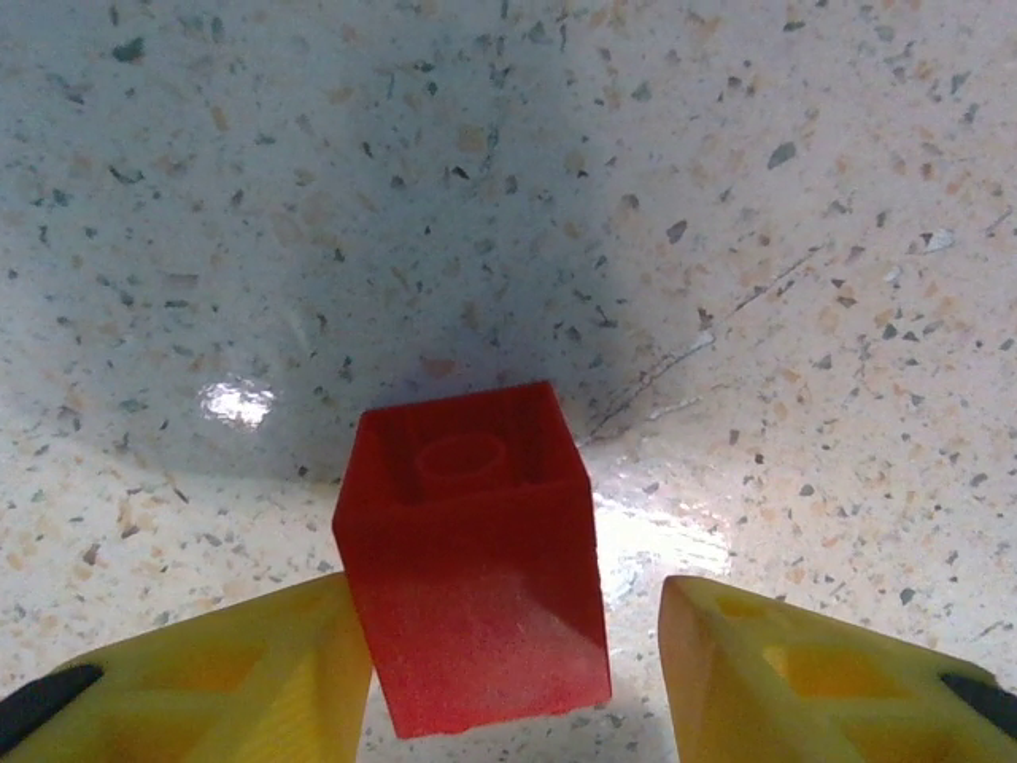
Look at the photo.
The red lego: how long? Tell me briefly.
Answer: The physical length of the red lego comes to roughly 4.7 centimetres.
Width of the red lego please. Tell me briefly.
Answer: To grasp the red lego, the gripper must open about 3.0 centimetres.
